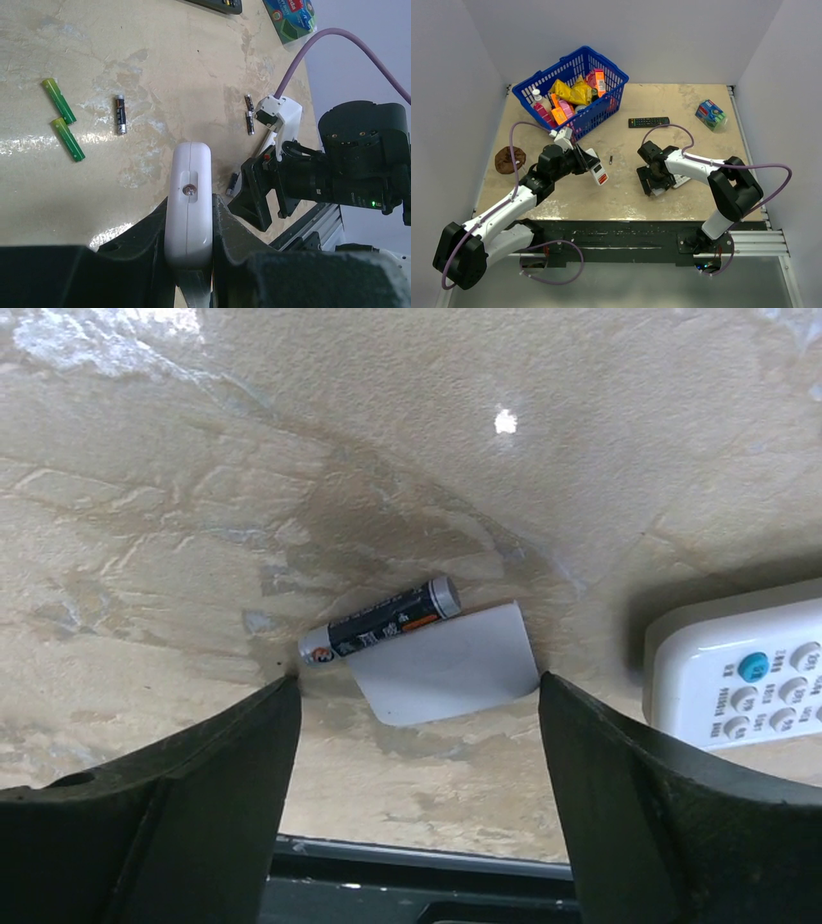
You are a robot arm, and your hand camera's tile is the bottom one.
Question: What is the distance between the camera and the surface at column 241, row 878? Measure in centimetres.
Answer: 9.8 centimetres

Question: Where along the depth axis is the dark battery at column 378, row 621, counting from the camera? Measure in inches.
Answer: 5.0 inches

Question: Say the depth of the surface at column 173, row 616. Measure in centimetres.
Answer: 13.1 centimetres

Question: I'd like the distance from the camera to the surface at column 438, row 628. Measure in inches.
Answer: 5.3 inches

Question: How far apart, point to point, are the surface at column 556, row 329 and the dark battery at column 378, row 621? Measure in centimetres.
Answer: 7.3 centimetres

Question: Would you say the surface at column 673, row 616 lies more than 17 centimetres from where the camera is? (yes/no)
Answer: no

